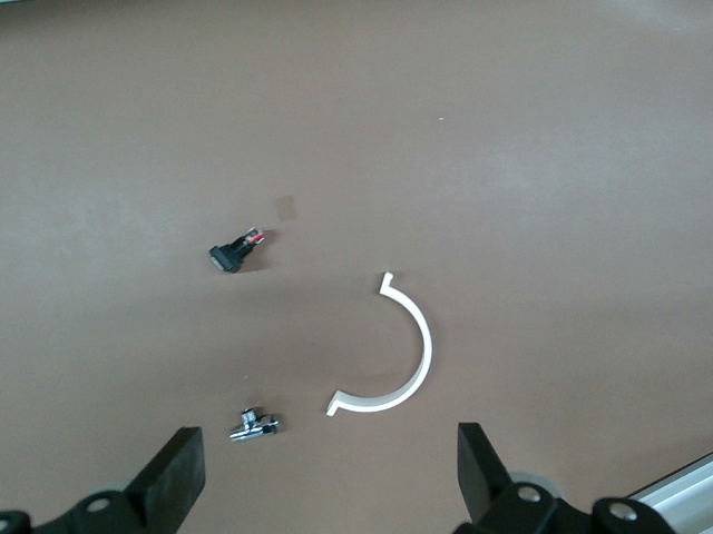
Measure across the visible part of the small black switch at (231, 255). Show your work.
Actual size ~ 6.0 cm
Opposite edges: (215, 263), (260, 242)
Size in the image = sqrt((260 - 215)**2 + (263 - 242)**2) = 50 px
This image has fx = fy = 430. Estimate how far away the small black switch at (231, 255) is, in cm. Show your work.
Distance from the camera = focal length * actual size / size in the image = 430 * 6.0 / 50 = 51.6 cm
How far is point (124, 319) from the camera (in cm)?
56.4
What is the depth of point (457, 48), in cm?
50.5
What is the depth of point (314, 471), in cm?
57.0
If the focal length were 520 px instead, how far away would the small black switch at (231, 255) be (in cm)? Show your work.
Distance from the camera = focal length * actual size / size in the image = 520 * 6.0 / 50 = 62.4 cm
